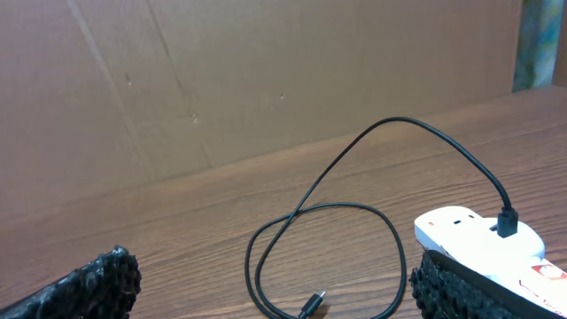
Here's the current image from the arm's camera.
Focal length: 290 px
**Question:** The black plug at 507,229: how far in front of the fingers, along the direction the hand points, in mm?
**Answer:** 115 mm

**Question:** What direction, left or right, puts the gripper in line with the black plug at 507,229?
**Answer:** Right

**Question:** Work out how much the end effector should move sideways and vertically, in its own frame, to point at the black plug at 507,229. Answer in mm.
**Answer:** Right: 182 mm, down: 76 mm

